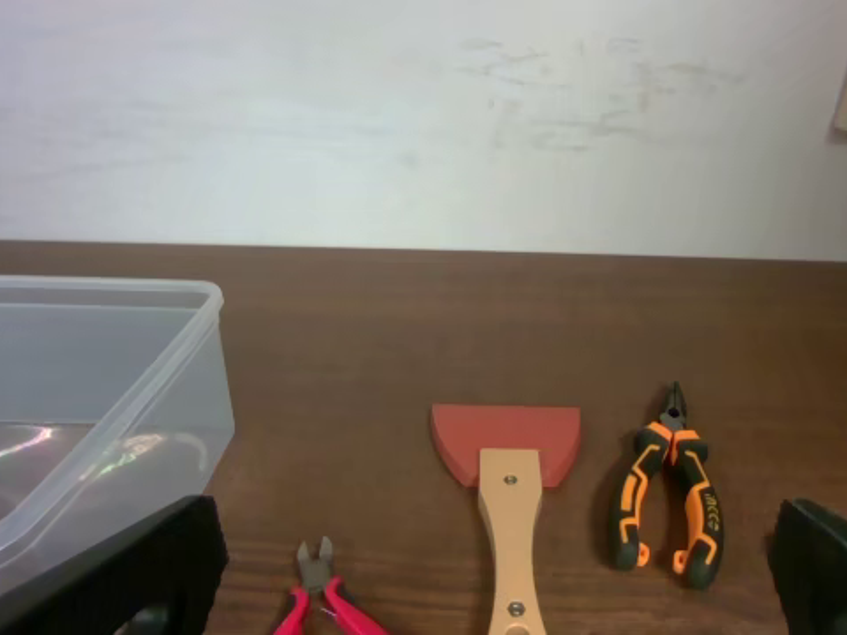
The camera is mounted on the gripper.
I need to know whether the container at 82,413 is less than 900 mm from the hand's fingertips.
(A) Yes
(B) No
(A) Yes
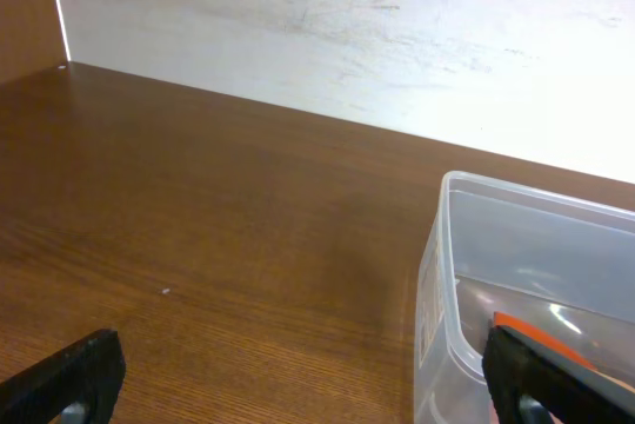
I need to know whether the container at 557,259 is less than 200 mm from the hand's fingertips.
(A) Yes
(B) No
(B) No
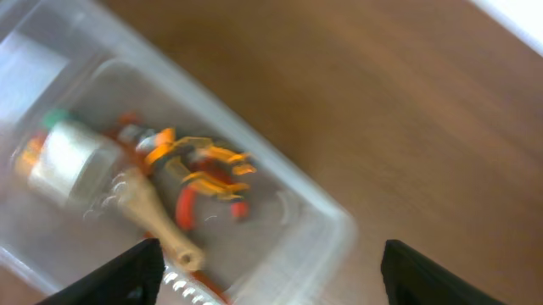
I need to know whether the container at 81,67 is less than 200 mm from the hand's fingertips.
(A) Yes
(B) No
(B) No
